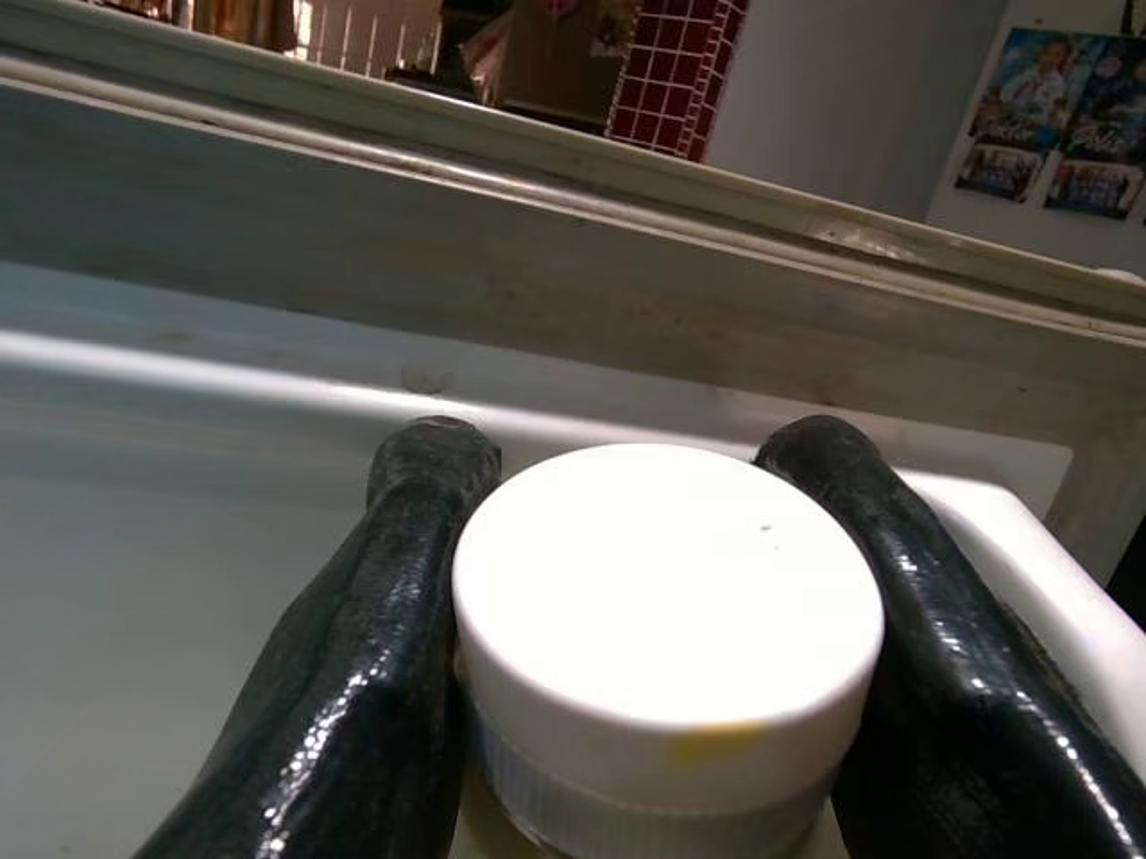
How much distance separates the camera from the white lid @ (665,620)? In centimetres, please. 6.1 centimetres.
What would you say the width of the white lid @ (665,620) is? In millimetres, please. 35 millimetres.
